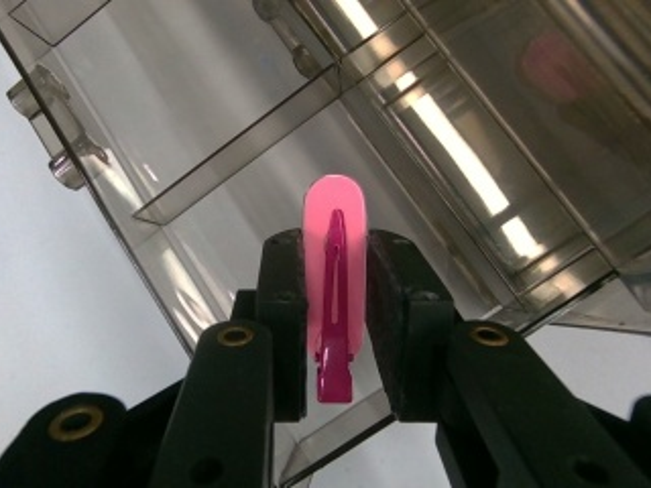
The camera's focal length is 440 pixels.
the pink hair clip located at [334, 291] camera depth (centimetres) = 9.2
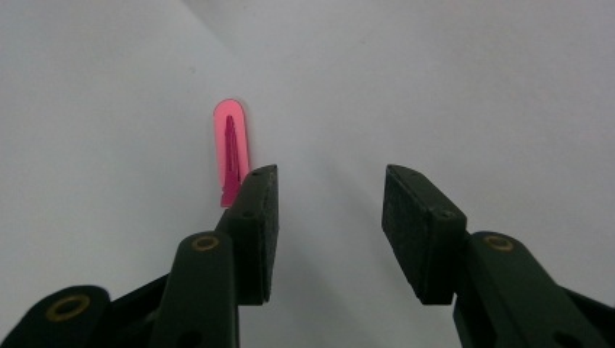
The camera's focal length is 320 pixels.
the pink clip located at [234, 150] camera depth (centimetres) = 14.6
